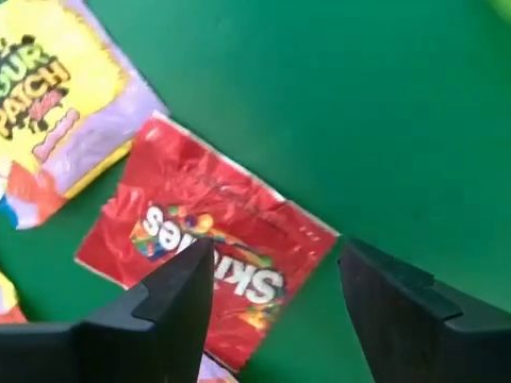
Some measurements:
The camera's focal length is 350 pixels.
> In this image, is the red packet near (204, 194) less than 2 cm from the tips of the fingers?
No.
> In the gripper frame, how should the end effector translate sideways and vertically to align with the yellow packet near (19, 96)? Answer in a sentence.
In the tool frame, pointing the fingers straight at the yellow packet near (19, 96) calls for a shift of 4.0 in left and 1.7 in up.
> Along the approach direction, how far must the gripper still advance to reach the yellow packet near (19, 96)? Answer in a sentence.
In the pointing direction, the distance still to close between the jaws and the yellow packet near (19, 96) is 1.9 in.
